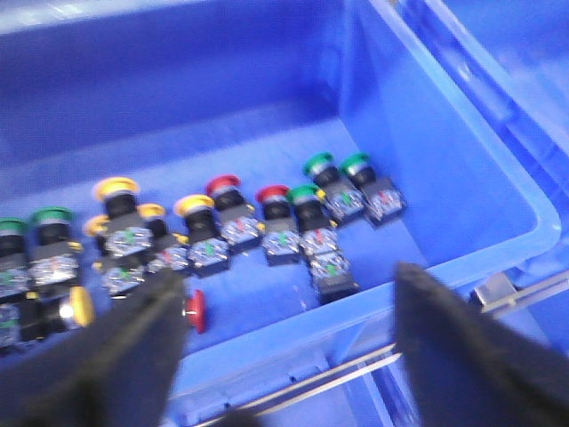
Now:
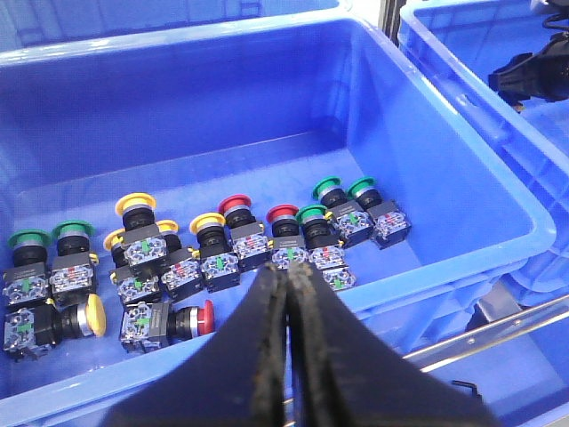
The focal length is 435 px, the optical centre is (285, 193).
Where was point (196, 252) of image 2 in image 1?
[183, 237]
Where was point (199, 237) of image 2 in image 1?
[186, 221]
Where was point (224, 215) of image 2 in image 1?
[212, 197]
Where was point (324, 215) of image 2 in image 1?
[316, 195]
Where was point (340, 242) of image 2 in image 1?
[333, 223]
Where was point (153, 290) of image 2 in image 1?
[140, 280]
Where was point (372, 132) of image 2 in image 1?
[367, 103]
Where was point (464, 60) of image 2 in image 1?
[465, 19]
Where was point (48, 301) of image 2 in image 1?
[31, 295]
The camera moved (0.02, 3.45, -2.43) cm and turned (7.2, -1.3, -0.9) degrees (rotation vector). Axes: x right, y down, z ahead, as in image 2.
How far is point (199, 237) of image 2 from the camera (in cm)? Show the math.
Match in image 1: (186, 221)
Lens distortion: small
Corrected for the turn = (186, 221) rotated by (-7.2, 1.3, 0.9) degrees = (194, 275)
Parallax in y = 275 - 237 = 38 px
Pixels from centre = 275 - 193 = 82 px
Depth = (focal length · move down - pixels from centre · move ahead) / parallax = (435 · 3.45 - 82 · (-2.43)) / 38 = (1500.75 - (-199.26)) / 38 = 1700.01 / 38 = 44.7 cm
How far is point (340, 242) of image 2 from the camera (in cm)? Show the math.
Match in image 1: (333, 223)
Lens distortion: small
Corrected for the turn = (333, 223) rotated by (-7.2, 1.3, 0.9) degrees = (343, 280)
Parallax in y = 280 - 242 = 38 px
Pixels from centre = 280 - 193 = 87 px
Depth = (focal length · move down - pixels from centre · move ahead) / parallax = (435 · 3.45 - 87 · (-2.43)) / 38 = (1500.75 - (-211.41)) / 38 = 1712.16 / 38 = 45.1 cm
